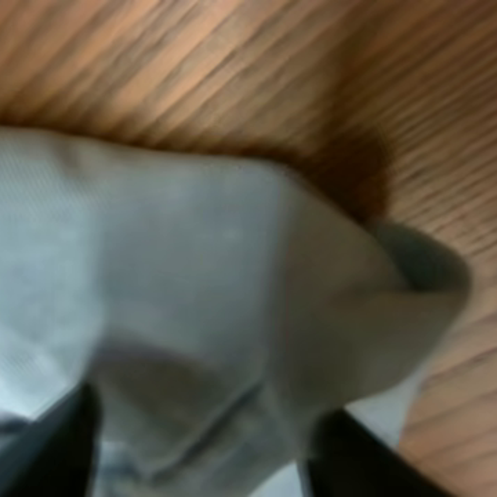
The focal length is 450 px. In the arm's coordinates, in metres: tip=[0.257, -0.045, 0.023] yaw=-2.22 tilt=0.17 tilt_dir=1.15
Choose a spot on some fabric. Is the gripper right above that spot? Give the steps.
Fabric: at (14, 261)
Going straight down, the gripper lands at: (206, 362)
Gap right in the image ≈ -0.047 m
Gap up in the image ≈ 0.022 m
Image right, in the arm's axes = (cos(yaw), sin(yaw)) = (cos(-2.22), sin(-2.22)) = (-0.605, -0.797)
Image up, in the arm's axes = (-sin(yaw), cos(yaw)) = (0.797, -0.605)
Move = gap right × image right + gap up × image up = -0.047 × (-0.605, -0.797) + 0.022 × (0.797, -0.605) = (0.046, 0.024) m
Target = tip + move = (0.257, -0.045) + (0.046, 0.024) = (0.303, -0.021) m
Length of the move = √(0.046² + 0.024²) = 0.052 m
Lined up (within 0.02 m)? 0.052 ≥ 0.02, so no
